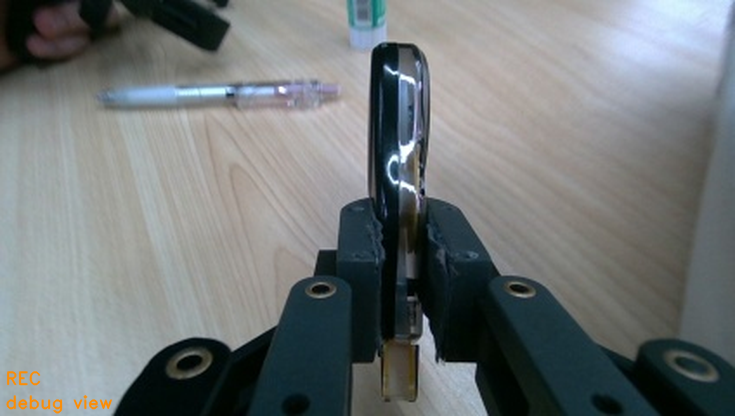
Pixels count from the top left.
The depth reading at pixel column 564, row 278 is 0.143 m.
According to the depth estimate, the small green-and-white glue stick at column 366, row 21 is 0.236 m from the camera.
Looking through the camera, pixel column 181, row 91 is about 0.218 m away.
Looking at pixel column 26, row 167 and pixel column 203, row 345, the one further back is pixel column 26, row 167.
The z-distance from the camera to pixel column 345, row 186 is 0.178 m.
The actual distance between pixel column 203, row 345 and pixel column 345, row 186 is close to 0.123 m.
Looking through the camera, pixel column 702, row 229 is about 0.153 m away.
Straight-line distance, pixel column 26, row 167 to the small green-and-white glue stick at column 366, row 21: 0.208 m.
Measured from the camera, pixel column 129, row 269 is 0.156 m away.
